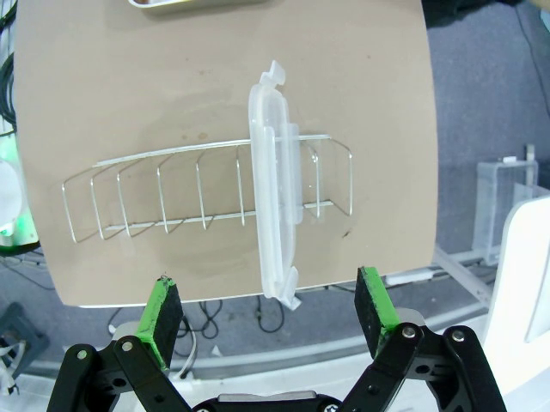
> How far from the camera would you say the lid at (275,180) is (mm)? Answer in JSON.
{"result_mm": 224}
> How far does the surface at (317,219) lie from the point of view of this shot (mm)? Answer in JSON.
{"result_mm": 408}
> Which is farther away in this picture, the surface at (247,331) or the surface at (10,192)? Answer in JSON.
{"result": "surface at (247,331)"}
> From this vantage point, how far off is the surface at (421,195) (mm)? Answer in JSON.
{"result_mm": 414}
> Need depth of the surface at (448,202) from the camera. I need it in mm. Answer in JSON.
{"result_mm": 1400}
> Give me the depth of the surface at (51,150). I need it in mm. Answer in JSON.
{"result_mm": 349}
> Give the depth of the surface at (93,33) relative to the camera. I need it in mm. Answer in JSON.
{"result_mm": 313}
